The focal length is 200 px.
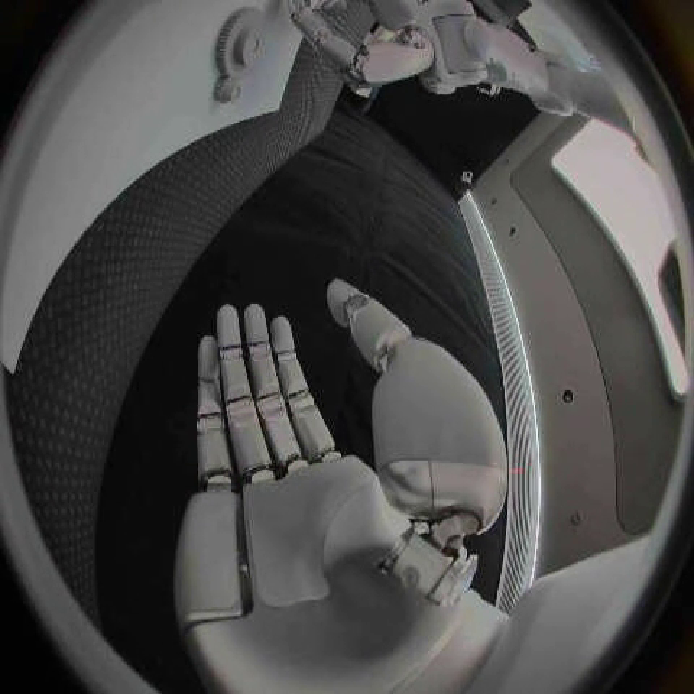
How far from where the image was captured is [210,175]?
15.8cm

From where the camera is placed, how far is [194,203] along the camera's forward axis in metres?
0.155

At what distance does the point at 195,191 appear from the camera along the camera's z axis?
0.487 feet

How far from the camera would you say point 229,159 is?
0.569ft
